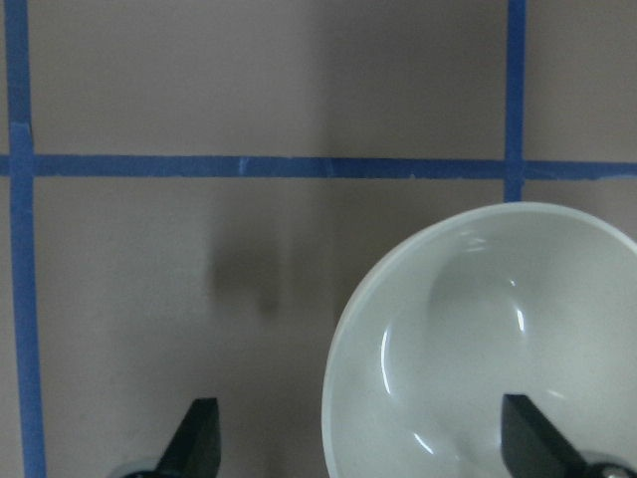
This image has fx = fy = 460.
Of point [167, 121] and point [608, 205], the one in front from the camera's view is point [167, 121].
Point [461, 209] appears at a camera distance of 23.2 cm.
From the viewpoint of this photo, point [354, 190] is 22.3 cm away.
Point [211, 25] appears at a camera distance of 20.6 cm.
